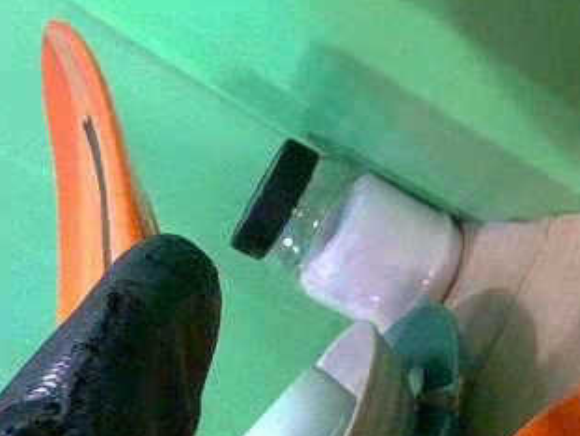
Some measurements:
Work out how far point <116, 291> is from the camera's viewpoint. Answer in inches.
3.3 inches.
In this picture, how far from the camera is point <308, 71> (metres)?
0.436 metres.
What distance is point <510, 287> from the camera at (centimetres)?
45.2 centimetres.
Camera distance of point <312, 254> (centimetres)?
57.0 centimetres.
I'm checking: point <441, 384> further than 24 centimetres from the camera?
Yes.
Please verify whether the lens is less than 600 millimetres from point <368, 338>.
Yes.
